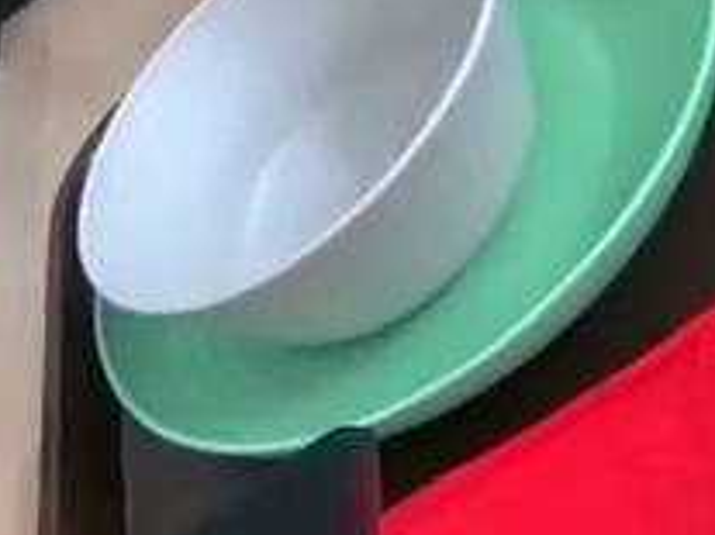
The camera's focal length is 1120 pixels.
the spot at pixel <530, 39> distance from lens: 41.1 cm
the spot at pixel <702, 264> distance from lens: 31.3 cm
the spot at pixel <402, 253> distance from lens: 32.3 cm
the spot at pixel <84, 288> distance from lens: 49.0 cm
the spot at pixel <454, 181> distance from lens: 31.9 cm
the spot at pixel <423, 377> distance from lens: 33.3 cm
